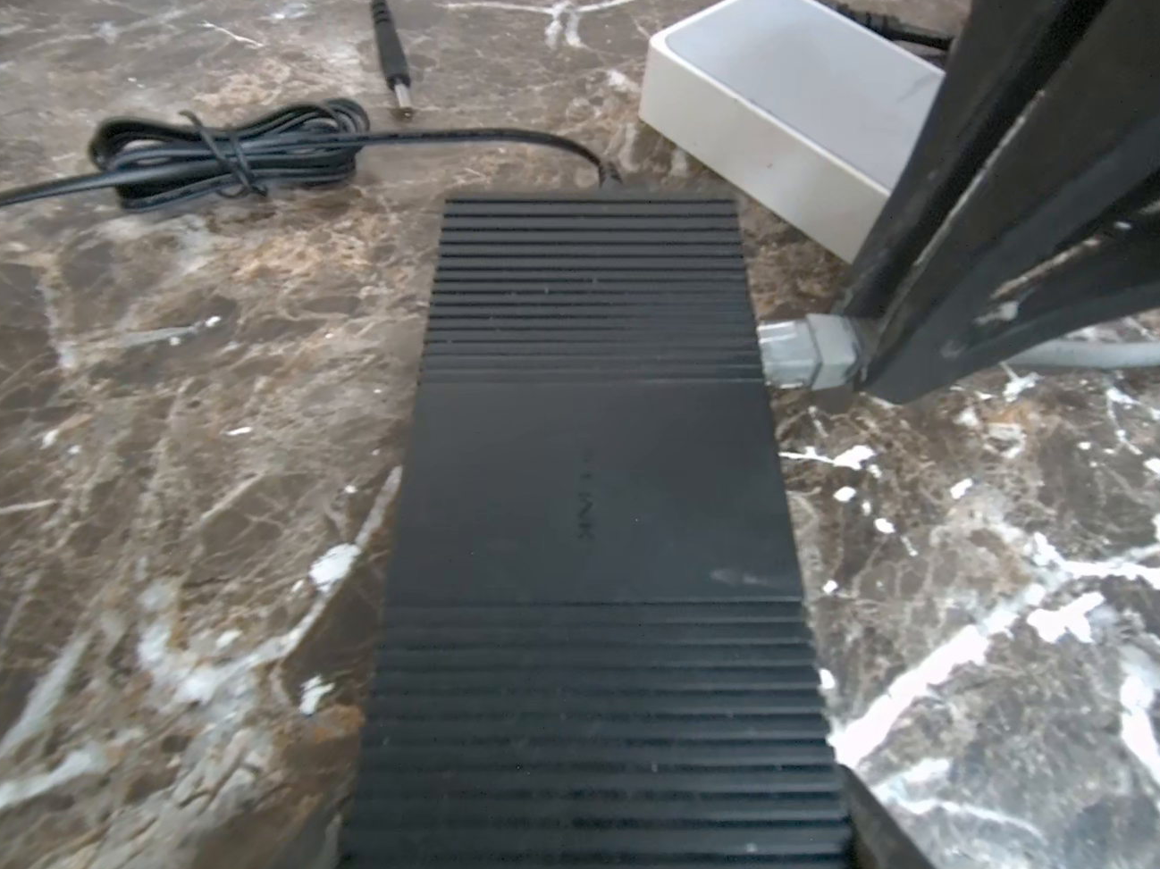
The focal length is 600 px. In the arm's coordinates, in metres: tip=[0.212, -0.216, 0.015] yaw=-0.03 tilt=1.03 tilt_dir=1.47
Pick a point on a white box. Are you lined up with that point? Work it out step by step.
White box: pixel (783, 92)
Spot straight below the gripper: (587, 808)
Offset right in the image ≈ 0.057 m
Offset up in the image ≈ 0.173 m
Image right, in the arm's axes = (cos(yaw), sin(yaw)) = (cos(-0.03), sin(-0.03)) = (1.000, -0.030)
Image up, in the arm's axes = (-sin(yaw), cos(yaw)) = (0.030, 1.000)
Move = offset right × image right + offset up × image up = 0.057 × (1.000, -0.030) + 0.173 × (0.030, 1.000) = (0.062, 0.171) m
New position = tip + move = (0.212, -0.216) + (0.062, 0.171) = (0.274, -0.045) m
Distance to move = √(0.062² + 0.171²) = 0.182 m
Lined up (within 0.02 m)? 0.182 ≥ 0.02, so no
